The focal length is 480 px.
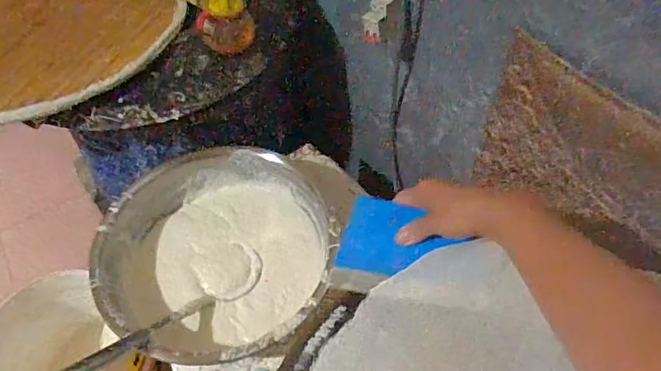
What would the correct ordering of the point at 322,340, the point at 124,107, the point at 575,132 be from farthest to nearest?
the point at 124,107, the point at 575,132, the point at 322,340

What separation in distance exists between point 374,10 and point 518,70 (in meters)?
0.259

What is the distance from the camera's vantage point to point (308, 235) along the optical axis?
2.873 ft

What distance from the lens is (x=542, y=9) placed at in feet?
1.959

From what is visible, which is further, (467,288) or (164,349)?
(164,349)

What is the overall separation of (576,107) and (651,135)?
9.1cm

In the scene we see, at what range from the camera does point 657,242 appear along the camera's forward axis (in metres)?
0.623

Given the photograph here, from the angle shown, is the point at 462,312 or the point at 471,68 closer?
the point at 462,312

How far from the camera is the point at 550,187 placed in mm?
734

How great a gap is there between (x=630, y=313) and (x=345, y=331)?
444 mm

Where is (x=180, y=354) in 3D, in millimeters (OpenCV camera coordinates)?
(-210, 236, 680)

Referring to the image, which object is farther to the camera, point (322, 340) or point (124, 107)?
point (124, 107)

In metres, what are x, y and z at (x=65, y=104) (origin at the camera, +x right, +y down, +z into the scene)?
(-0.443, -0.136, 0.800)

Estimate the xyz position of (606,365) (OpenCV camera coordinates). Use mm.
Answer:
(407, 266, 715)

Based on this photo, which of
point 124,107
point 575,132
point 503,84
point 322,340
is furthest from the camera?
point 124,107

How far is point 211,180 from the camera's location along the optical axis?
36.18 inches

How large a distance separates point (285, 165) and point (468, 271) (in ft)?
1.590

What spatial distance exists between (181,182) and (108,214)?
14.4 centimetres

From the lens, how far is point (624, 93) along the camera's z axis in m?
0.553

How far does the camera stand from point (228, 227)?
0.891 m

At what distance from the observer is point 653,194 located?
0.592 meters

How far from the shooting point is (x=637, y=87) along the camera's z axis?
0.540 metres

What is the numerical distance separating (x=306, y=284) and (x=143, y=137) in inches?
15.33
